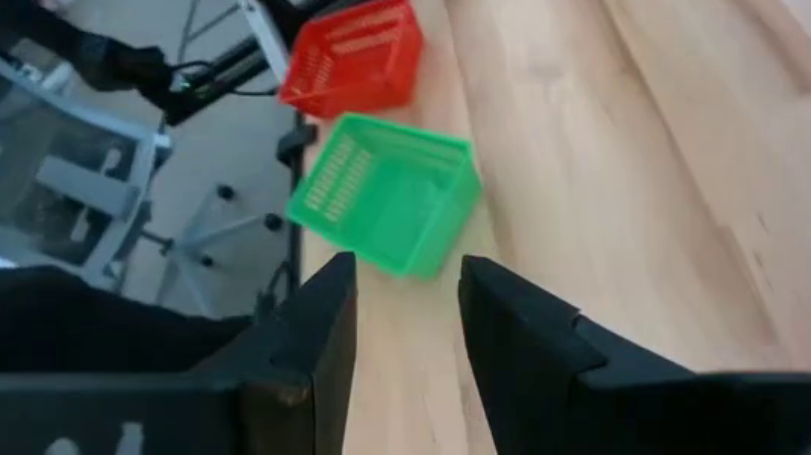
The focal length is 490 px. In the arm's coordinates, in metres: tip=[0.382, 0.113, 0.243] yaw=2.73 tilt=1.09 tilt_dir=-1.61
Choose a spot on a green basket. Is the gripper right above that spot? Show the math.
Green basket: at (386, 197)
Where the gripper would land: (640, 429)
Gap right in the image: about -0.160 m
Gap up in the image: about 0.213 m
Image right, in the arm's axes = (cos(yaw), sin(yaw)) = (cos(2.73), sin(2.73)) = (-0.916, 0.400)
Image up, in the arm's axes = (-sin(yaw), cos(yaw)) = (-0.400, -0.916)
Move = gap right * image right + gap up * image up = -0.160 * (-0.916, 0.400) + 0.213 * (-0.400, -0.916) = (0.061, -0.259) m
New position = tip + move = (0.382, 0.113) + (0.061, -0.259) = (0.443, -0.146) m
Length of the move = sqrt(0.061^2 + (-0.259)^2) = 0.266 m
Lined up (within 0.02 m)? 0.266 >= 0.02, so no
